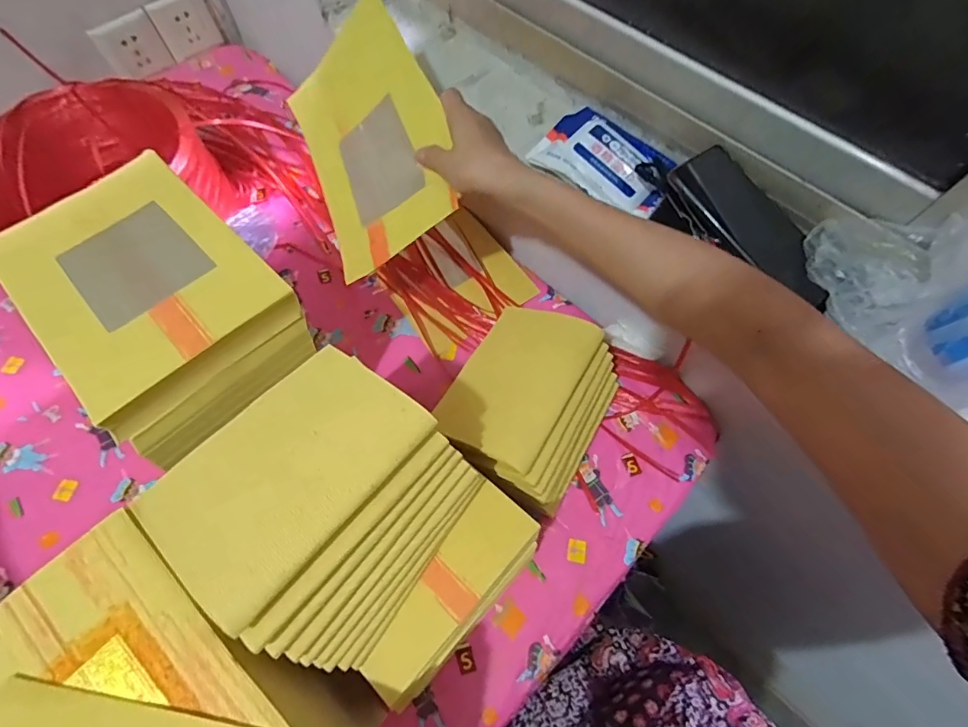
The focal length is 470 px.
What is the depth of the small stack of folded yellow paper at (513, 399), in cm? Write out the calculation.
Opposite edges: (590, 322), (484, 474)
Real size ≈ 18.5 cm
Size in pixels = √((590 − 484)² + (474 − 322)²) = 185 px
Distance from the camera = focal length × real size ÷ size in pixels = 470 × 18.5 ÷ 185 = 47.0 cm
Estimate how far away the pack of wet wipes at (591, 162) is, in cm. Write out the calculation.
Opposite edges: (545, 135), (663, 198)
Real size ≈ 13.9 cm
Size in pixels = √((663 − 545)² + (198 − 135)²) = 134 px
Distance from the camera = focal length × real size ÷ size in pixels = 470 × 13.9 ÷ 134 = 48.8 cm
